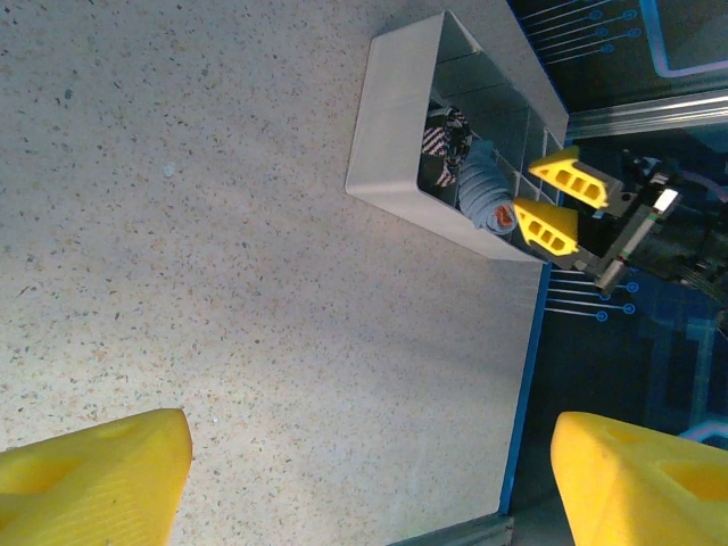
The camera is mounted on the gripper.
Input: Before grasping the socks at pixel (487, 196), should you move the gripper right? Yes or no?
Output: Yes
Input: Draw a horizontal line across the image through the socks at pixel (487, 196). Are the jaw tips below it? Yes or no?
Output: Yes
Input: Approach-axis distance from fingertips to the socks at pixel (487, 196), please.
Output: 30.3 centimetres
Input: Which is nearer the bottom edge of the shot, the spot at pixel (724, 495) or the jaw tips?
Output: The spot at pixel (724, 495)
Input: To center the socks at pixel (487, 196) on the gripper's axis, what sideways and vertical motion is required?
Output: 9.9 centimetres right; 4.1 centimetres down
